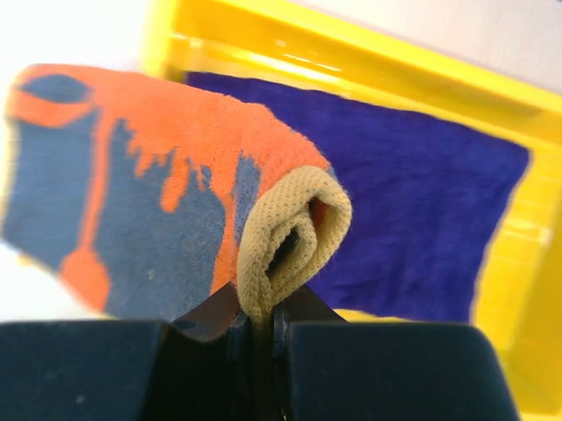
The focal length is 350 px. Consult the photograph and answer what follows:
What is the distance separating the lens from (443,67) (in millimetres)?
216

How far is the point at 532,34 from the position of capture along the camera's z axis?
29.3 cm

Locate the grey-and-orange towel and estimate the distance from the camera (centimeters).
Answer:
(132, 175), 17.5 centimeters

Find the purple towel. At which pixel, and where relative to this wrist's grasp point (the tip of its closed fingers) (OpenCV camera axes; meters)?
[404,202], offset (0.102, -0.028, 0.125)

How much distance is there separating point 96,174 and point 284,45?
0.141 meters

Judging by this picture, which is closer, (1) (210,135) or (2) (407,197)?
(1) (210,135)

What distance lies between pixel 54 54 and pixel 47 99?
2.66 inches

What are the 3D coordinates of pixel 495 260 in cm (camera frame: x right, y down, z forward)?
(19.1, 4.3, 30.8)

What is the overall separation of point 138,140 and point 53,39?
120mm

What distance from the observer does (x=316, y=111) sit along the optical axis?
0.247 meters

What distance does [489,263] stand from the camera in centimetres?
30.8

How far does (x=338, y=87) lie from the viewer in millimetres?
260

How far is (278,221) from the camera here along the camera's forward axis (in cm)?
8.6

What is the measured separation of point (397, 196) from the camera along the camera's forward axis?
0.272 m

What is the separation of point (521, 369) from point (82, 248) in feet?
1.177

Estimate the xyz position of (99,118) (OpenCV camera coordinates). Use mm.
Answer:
(-94, -48, 176)

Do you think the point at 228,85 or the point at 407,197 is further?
the point at 407,197

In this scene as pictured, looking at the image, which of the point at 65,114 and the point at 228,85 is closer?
the point at 65,114

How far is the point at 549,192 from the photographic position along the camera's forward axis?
0.305 m
